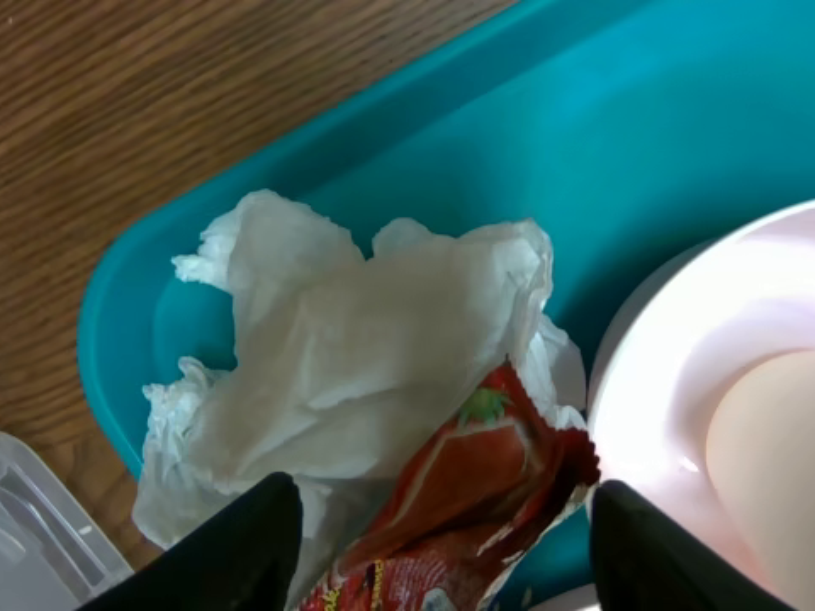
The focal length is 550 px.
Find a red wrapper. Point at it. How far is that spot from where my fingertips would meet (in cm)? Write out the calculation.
Where the fingertips would meet: at (443, 502), depth ≈ 9.5 cm
Red wrapper: at (489, 481), depth ≈ 11.2 cm
Forward = object depth - fingertip depth = 11.2 - 9.5 = 1.7 cm
Right of the fingertips ≈ 0.9 cm
Down from the fingertips ≈ 0.2 cm
Straight-line distance = √(forward² + right² + down²) = √(1.7² + 0.9² + 0.2²) = 1.9 cm
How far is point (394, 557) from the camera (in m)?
0.126
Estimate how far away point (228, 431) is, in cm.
14.3
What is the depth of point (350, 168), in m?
0.159
